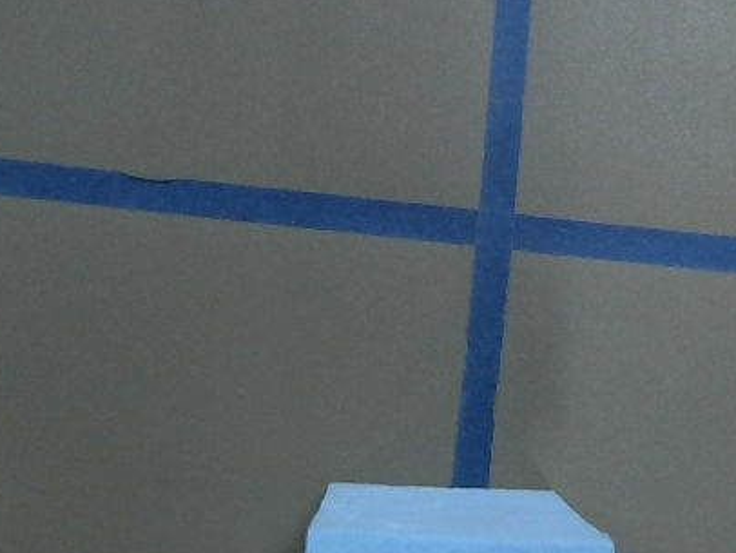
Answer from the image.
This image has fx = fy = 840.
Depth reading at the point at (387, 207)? Approx. 23.0 centimeters
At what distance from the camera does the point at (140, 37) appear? Approx. 23.7 centimeters
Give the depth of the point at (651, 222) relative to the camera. Approx. 22.7 centimeters
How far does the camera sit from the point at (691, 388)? Approx. 22.3 centimeters
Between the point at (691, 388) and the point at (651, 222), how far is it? Approx. 4.6 centimeters
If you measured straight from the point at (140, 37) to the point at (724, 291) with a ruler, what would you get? Approx. 17.6 centimeters
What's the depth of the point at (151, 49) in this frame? Approx. 23.7 centimeters
